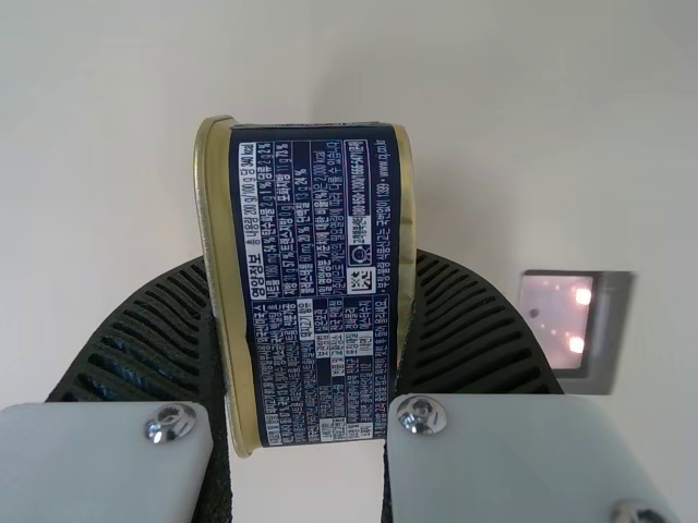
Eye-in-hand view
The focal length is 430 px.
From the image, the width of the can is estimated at 4.6 centimeters.
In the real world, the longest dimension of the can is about 7.7 centimeters.
